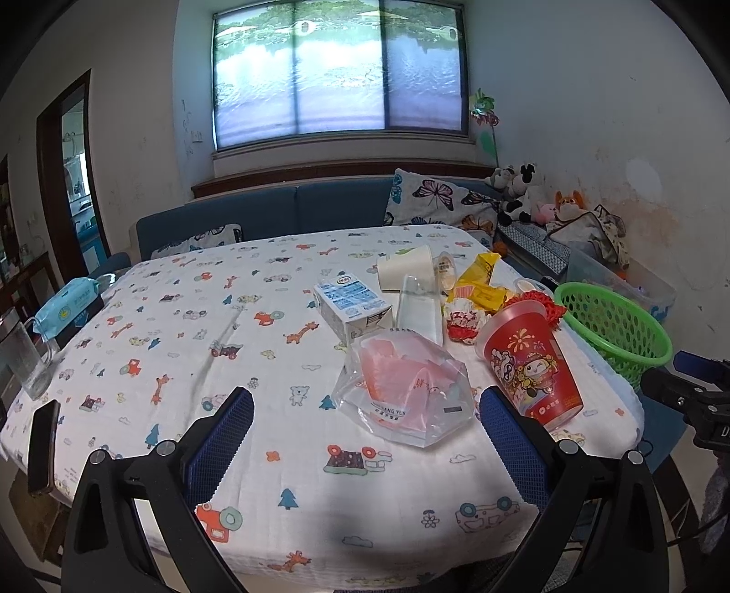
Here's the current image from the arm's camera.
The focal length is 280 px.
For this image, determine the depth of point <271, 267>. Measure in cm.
54 cm
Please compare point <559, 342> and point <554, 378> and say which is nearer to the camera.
Point <554, 378>
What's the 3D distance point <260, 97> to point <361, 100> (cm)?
78 cm
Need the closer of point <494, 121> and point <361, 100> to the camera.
Point <494, 121>
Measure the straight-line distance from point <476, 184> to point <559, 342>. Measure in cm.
136 cm
